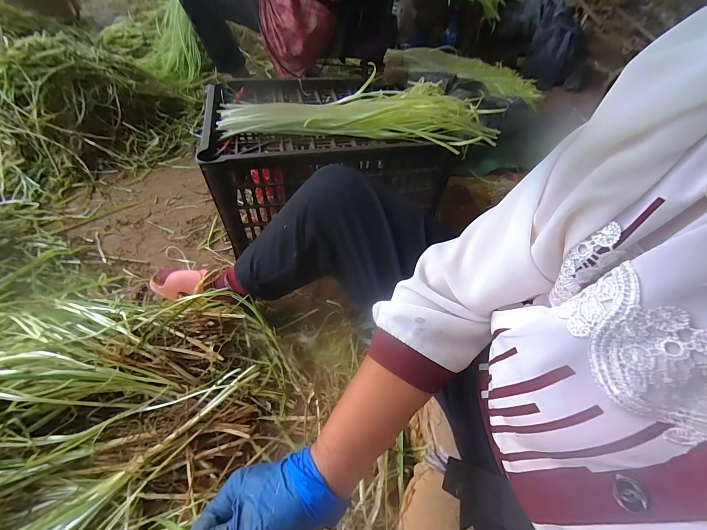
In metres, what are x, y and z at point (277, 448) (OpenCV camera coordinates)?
(-0.128, 0.308, 0.510)

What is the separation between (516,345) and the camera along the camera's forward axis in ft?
0.625

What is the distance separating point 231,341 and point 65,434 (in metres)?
0.256

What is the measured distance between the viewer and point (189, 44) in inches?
47.58

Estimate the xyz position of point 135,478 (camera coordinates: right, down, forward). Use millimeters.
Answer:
(-318, 311, 443)

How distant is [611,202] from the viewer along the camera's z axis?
0.146 m

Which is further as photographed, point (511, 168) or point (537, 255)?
point (511, 168)

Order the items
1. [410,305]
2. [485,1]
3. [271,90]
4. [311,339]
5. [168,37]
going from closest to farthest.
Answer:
[410,305], [311,339], [271,90], [168,37], [485,1]

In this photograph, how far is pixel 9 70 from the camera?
0.800 meters

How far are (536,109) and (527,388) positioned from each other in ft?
4.414

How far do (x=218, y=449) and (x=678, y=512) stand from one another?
0.531 metres

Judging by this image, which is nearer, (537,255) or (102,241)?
(537,255)

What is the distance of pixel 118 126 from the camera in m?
0.940

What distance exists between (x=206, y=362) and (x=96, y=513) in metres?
0.232

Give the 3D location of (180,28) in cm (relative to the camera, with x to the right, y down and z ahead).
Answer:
(-66.0, -89.9, 115.5)

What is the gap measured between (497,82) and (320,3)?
2.554 feet

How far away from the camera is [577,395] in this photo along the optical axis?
0.167 metres

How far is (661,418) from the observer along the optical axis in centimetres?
14.8

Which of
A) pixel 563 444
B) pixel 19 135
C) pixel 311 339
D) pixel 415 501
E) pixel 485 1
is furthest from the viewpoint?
pixel 485 1

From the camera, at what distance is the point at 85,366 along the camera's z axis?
47.7cm

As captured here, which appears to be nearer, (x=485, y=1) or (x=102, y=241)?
(x=102, y=241)

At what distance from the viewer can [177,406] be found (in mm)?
494

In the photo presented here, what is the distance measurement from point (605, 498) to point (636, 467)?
0.024 m
